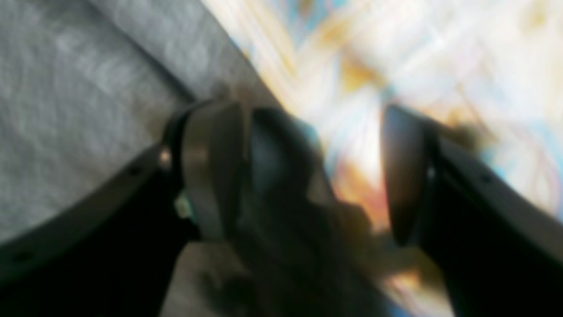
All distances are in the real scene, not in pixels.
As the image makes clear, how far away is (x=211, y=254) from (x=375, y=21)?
0.097 metres

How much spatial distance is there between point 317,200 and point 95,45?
0.298ft

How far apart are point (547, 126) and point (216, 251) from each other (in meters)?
0.117

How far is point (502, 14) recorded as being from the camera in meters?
0.098

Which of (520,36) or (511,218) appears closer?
(511,218)

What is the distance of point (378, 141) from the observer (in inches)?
3.96

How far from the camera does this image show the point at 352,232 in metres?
0.105

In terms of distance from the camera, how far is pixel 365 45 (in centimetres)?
10.7

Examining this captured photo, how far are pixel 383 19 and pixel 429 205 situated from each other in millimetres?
63

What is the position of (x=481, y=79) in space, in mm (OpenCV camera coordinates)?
(65, -25, 102)

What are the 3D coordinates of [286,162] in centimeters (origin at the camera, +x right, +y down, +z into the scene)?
(0.2, 0.1, 10.9)

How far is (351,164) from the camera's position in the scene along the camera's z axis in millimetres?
103

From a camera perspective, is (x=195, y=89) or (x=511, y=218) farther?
(x=195, y=89)

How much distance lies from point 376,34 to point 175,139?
0.236 ft

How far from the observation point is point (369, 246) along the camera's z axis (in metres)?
0.104

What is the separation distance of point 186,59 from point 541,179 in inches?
4.80

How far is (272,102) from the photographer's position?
107 millimetres

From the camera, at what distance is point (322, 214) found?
0.349ft

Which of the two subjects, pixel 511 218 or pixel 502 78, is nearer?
pixel 511 218

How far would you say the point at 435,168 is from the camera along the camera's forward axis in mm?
79

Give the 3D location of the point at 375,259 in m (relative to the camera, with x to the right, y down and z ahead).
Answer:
(0.029, 0.031, 0.104)
